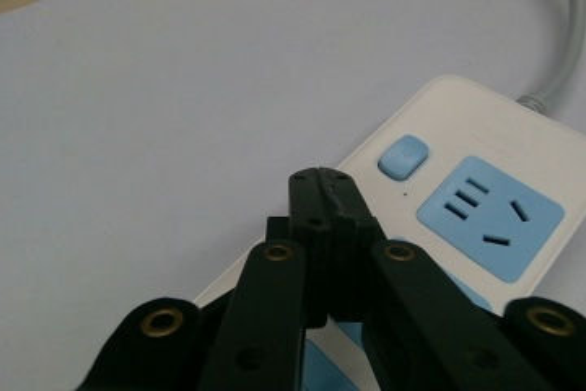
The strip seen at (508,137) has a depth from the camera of 12cm.
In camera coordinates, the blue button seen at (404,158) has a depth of 12cm.
